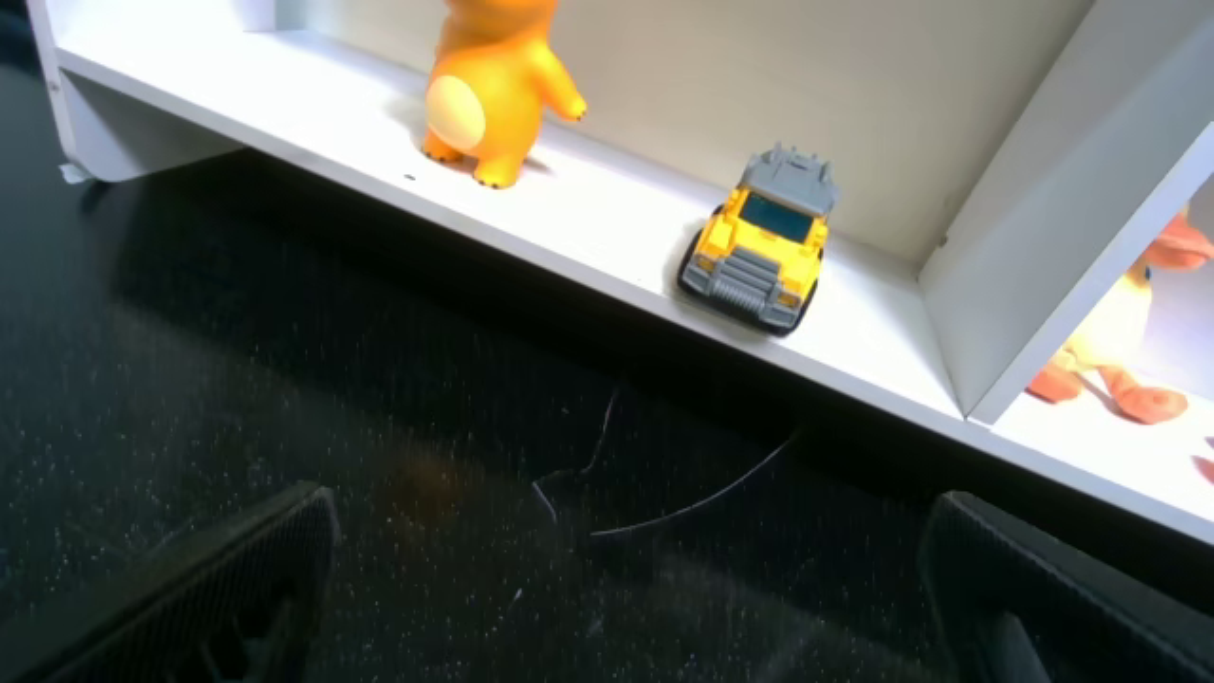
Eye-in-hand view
Reading the scene left to right like a line of text, which comes first, the yellow plush duck at (1103,344) or the yellow truck at (752,262)?
the yellow truck

Is the yellow plush duck at (1103,344)'s center x pixel coordinate less than the yellow truck at (752,262)'s?
no

